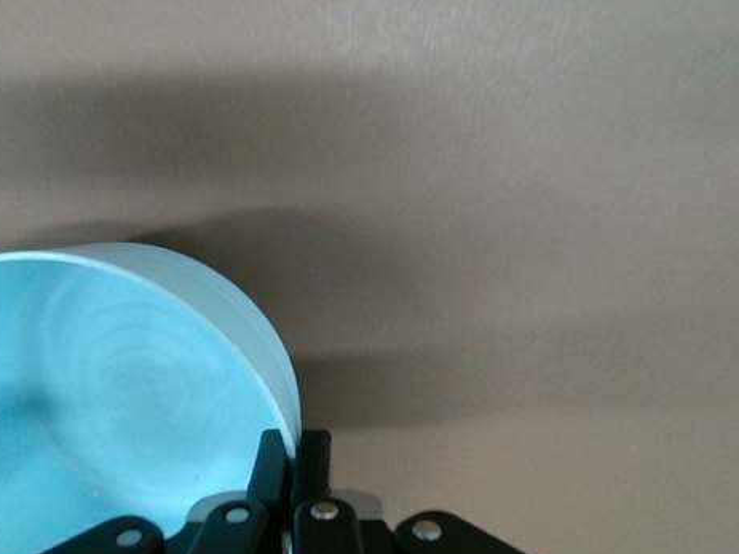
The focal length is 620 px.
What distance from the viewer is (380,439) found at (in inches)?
8.32

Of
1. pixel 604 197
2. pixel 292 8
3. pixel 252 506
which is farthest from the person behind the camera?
pixel 604 197

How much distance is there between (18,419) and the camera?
19.4 cm

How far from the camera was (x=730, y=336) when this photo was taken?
0.207m

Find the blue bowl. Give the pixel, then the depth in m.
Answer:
[45,401], 0.197 m

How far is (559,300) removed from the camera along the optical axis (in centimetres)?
20.0

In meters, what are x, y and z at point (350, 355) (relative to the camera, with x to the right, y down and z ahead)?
(-0.006, 0.025, 0.201)

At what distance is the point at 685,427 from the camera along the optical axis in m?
0.217

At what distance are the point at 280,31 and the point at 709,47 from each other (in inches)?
4.86

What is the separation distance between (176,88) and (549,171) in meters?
0.113

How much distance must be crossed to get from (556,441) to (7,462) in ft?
0.587

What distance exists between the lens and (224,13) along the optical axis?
0.167 metres

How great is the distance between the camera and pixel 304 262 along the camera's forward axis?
19.1 centimetres

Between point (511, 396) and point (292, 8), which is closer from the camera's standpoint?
point (292, 8)

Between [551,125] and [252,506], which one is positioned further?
[551,125]

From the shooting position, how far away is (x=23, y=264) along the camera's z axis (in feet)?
0.558

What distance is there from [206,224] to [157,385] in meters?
0.056

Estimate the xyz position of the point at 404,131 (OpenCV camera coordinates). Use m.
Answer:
(0.010, -0.043, 0.180)
